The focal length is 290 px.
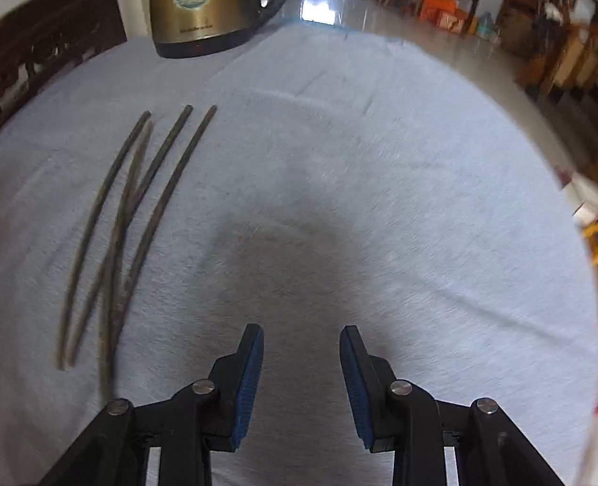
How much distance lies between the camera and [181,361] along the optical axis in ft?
0.418

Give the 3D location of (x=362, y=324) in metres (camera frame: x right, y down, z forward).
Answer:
(0.033, 0.042, 0.143)

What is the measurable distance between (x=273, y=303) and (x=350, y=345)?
0.188 ft

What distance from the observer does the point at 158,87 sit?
0.255 metres

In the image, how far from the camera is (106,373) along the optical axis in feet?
0.386

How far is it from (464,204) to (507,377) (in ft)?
0.412

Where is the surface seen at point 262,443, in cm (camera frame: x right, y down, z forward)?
(-1.7, 9.2, 11.0)

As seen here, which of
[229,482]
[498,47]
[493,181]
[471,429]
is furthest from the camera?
[498,47]

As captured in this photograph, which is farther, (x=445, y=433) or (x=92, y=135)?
(x=92, y=135)

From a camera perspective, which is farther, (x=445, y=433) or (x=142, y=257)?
(x=142, y=257)

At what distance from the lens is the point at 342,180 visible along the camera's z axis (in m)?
0.191

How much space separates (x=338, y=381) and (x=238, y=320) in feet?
0.190

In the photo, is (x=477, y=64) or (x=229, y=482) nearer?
(x=229, y=482)

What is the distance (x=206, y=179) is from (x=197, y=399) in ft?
0.494

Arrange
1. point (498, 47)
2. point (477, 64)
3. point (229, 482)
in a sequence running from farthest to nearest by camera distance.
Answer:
point (498, 47) → point (477, 64) → point (229, 482)

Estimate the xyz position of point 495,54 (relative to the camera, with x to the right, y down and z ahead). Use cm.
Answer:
(239.2, -235.4, 237.5)

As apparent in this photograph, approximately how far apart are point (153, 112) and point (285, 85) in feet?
0.422

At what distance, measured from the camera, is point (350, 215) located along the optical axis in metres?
0.177

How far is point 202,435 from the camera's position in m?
0.059

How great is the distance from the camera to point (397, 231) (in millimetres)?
173

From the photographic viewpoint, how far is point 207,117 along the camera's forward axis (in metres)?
0.222

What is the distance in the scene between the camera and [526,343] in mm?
137

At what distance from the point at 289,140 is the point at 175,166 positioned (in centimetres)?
8.6
